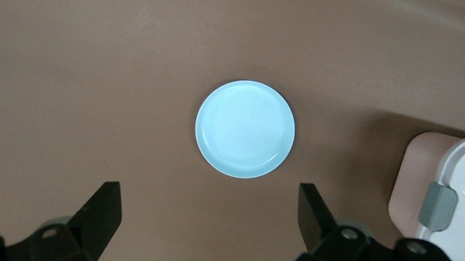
side-to-side offset of the grey latch from fingertips
Don't use digits.
Right by thirty-one centimetres
Left of the end effector or right of it, where's the blue plate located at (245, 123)?
Right
How far does the TCP still need to travel forward to reach the level of the blue plate? Don't use digits.
Forty-one centimetres
Estimate how far from the lens the grey latch is. Don't use digits.
Forty-two centimetres
